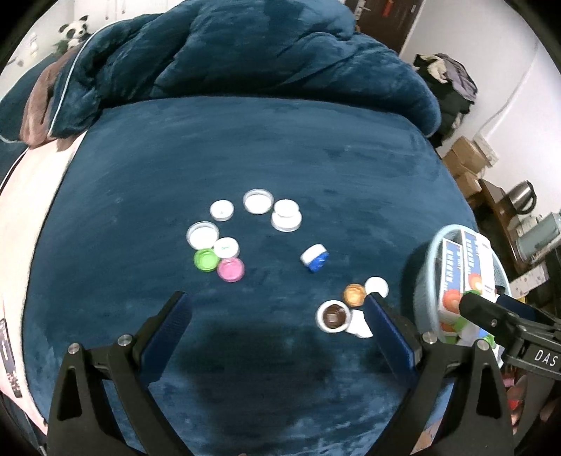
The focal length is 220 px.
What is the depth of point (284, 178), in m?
0.35
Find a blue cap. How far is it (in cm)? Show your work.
Pixel: (316, 263)
Endpoints: (310, 270), (328, 252)
Size in the image = √((328 - 310)² + (270 - 252)²) = 25 px
Actual size ≈ 3.1 cm
Distance from the camera = focal length × actual size / size in the image = 220 × 3.1 / 25 = 27.3 cm
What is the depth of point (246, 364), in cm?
20.3
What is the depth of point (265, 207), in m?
0.31
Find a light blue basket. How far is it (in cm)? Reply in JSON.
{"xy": [425, 298], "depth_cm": 20.6}
